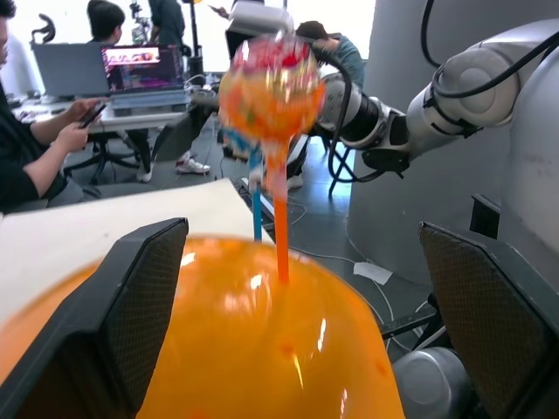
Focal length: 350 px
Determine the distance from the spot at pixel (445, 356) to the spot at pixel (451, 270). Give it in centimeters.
36.8 centimetres

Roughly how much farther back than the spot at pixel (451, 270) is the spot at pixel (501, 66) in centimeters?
21.1 centimetres

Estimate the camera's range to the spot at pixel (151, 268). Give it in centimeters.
7.6 centimetres

